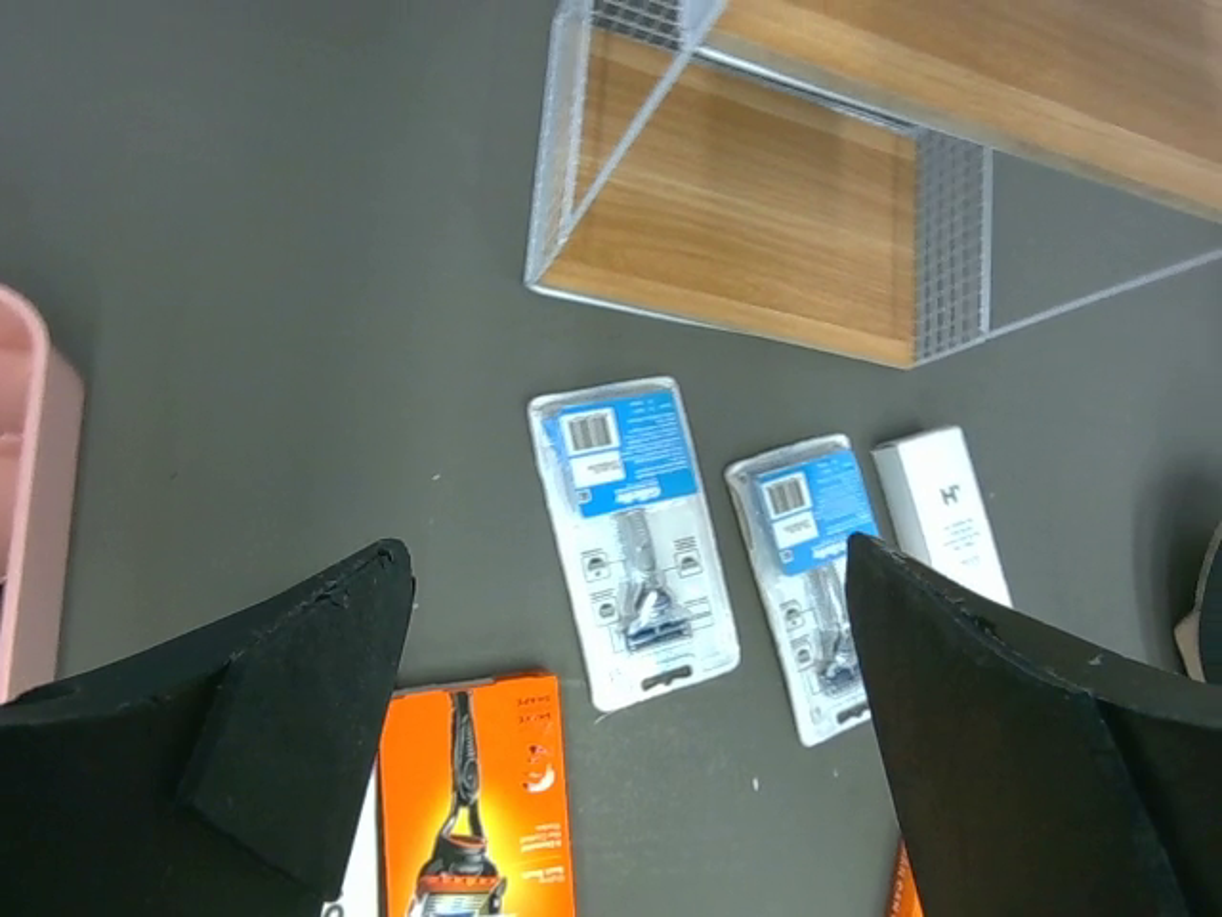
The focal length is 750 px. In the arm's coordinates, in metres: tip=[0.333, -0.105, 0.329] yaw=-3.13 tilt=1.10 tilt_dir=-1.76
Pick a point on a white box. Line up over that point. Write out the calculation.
White box: pixel (927, 476)
Where the gripper would land: (437, 590)
Offset right in the picture: about 0.330 m
Offset up in the picture: about 0.079 m
Picture right, in the arm's axes = (cos(yaw), sin(yaw)) = (cos(-3.13), sin(-3.13)) = (-1.000, -0.012)
Picture up, in the arm's axes = (-sin(yaw), cos(yaw)) = (0.012, -1.000)
Move = offset right * picture right + offset up * picture up = 0.330 * (-1.000, -0.012) + 0.079 * (0.012, -1.000) = (-0.329, -0.083) m
Target = tip + move = (0.333, -0.105) + (-0.329, -0.083) = (0.004, -0.188) m
Length of the move = sqrt((-0.329)^2 + (-0.083)^2) = 0.339 m
Lined up before moving (within 0.02 m)? 0.339 >= 0.02, so no
